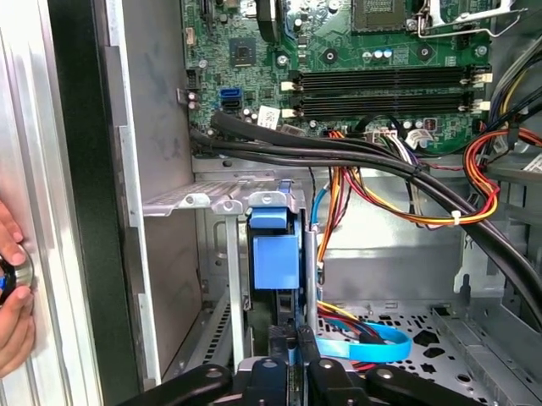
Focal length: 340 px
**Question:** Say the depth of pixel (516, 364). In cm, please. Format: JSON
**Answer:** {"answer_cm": 24.1}

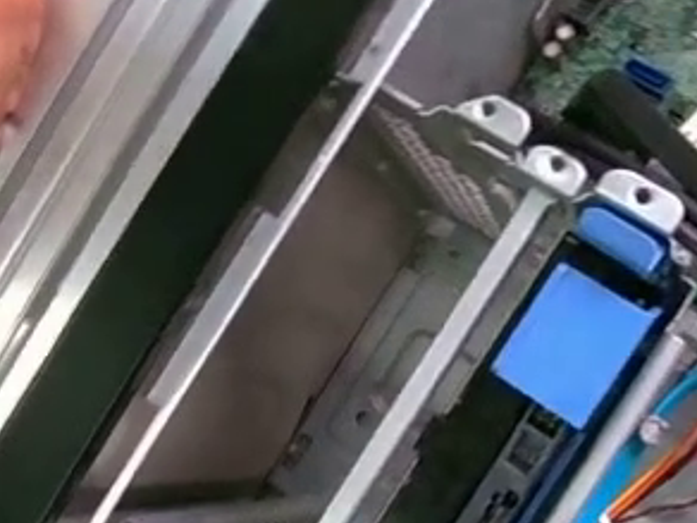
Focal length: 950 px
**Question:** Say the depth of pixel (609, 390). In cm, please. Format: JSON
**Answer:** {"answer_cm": 18.2}

